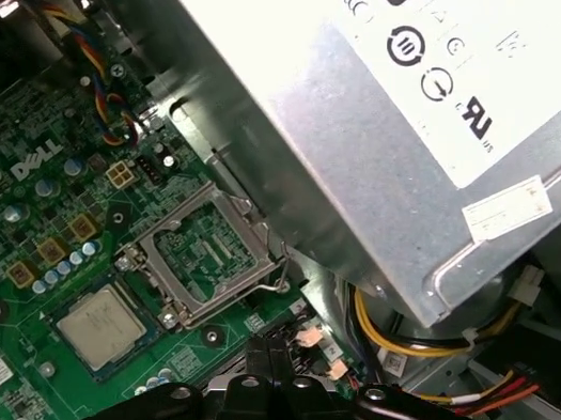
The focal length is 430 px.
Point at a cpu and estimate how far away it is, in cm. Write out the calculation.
Pixel: (102, 326)
Edges: (81, 301), (123, 356)
Size in the image = sqrt((123 - 81)^2 + (356 - 301)^2) = 69 px
True size ≈ 3.4 cm
Distance = focal length * true size / size in the image = 430 * 3.4 / 69 = 21.2 cm
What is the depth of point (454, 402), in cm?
18.4
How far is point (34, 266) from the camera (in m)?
0.202
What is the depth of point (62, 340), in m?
0.206
